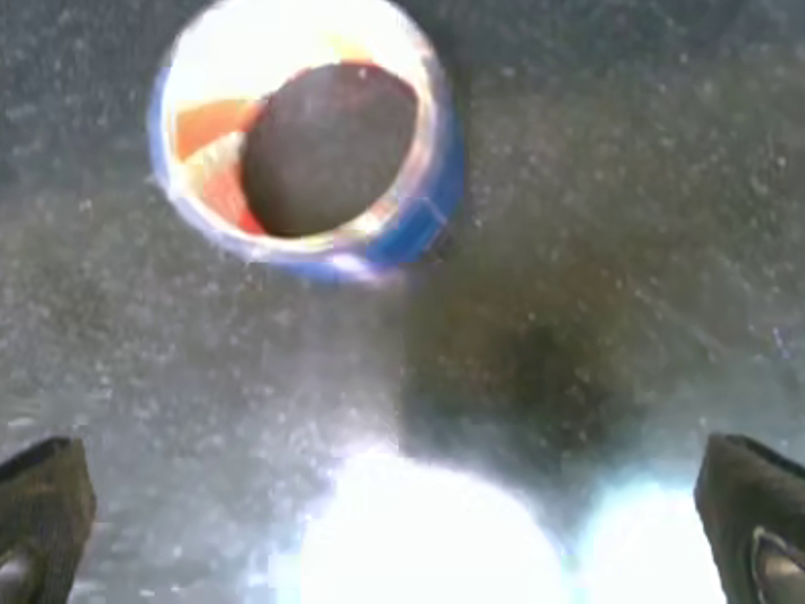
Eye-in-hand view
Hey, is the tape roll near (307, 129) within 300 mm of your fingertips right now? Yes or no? yes
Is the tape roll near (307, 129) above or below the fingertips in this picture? above
